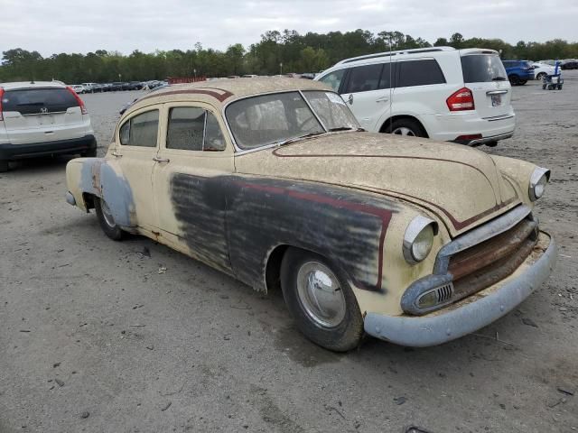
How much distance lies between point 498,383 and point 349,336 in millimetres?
869

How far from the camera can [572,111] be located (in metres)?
14.7

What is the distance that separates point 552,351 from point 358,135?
2.08 metres

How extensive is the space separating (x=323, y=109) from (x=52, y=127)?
728cm

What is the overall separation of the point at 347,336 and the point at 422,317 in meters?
0.56

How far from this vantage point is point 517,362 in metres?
2.77

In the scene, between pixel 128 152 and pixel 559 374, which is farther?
pixel 128 152

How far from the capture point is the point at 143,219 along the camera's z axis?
4504 mm

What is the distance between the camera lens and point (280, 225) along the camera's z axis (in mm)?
2920

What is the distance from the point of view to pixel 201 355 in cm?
307

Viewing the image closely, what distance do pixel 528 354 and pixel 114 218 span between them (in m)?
4.03

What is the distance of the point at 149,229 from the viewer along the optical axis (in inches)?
176

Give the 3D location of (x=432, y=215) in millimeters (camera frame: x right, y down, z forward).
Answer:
(793, -8, 2545)

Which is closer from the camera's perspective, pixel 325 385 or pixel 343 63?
pixel 325 385

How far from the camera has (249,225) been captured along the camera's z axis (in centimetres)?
317

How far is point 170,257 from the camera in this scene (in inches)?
189

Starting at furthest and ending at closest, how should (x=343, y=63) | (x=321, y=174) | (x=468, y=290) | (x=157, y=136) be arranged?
(x=343, y=63) > (x=157, y=136) > (x=321, y=174) > (x=468, y=290)

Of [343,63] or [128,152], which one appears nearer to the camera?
[128,152]

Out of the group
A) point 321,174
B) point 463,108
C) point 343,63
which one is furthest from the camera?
point 343,63

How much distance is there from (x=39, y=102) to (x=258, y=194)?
798 cm

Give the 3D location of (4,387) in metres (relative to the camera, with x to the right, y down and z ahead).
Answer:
(-1.77, 1.07, 2.87)

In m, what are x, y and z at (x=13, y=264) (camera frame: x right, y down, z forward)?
(-2.92, 0.51, 4.86)

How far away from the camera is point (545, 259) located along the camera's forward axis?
2990mm
